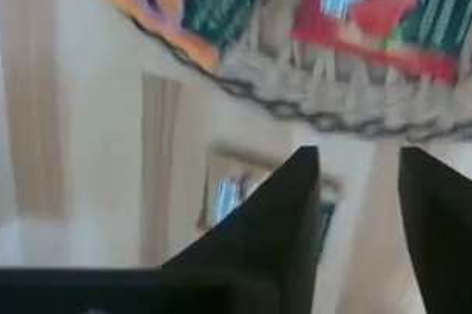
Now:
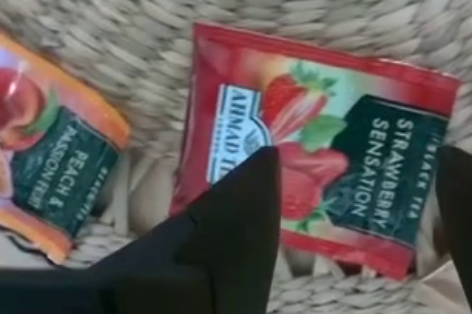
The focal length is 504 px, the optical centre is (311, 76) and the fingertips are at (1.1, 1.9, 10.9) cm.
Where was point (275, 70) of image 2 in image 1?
out of view
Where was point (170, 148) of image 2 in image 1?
out of view
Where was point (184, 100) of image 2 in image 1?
out of view
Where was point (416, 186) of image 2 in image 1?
[464, 16]
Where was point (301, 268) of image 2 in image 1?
[377, 79]
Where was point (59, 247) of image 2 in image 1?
[210, 59]
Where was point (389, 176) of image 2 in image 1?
[446, 8]
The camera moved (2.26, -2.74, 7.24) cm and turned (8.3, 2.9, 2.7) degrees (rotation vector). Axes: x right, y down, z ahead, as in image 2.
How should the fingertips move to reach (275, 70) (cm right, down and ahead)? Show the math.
In image 1: out of view, so can't triangulate
Depth ≈ 14.2 cm
Right of the camera = (x - centre x) * depth / focal length = (275 - 311) * 14.2 / 504 = -1.0 cm
Down from the camera = (y - centre y) * depth / focal length = (70 - 76) * 14.2 / 504 = -0.2 cm
From the fingertips = (right, down, depth) - fingertips = (-1.0, -0.2, 14.2) - (1.1, 1.9, 10.9) = (-2.1, -2.1, 3.3) cm
Between the fingers? no
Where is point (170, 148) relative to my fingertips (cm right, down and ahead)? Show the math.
In image 1: out of view, so can't triangulate
Depth ≈ 15.3 cm
Right of the camera = (x - centre x) * depth / focal length = (170 - 311) * 15.3 / 504 = -4.3 cm
Down from the camera = (y - centre y) * depth / focal length = (148 - 76) * 15.3 / 504 = 2.2 cm
From the fingertips = (right, down, depth) - fingertips = (-4.3, 2.2, 15.3) - (1.1, 1.9, 10.9) = (-5.4, 0.3, 4.4) cm
Between the fingers? no
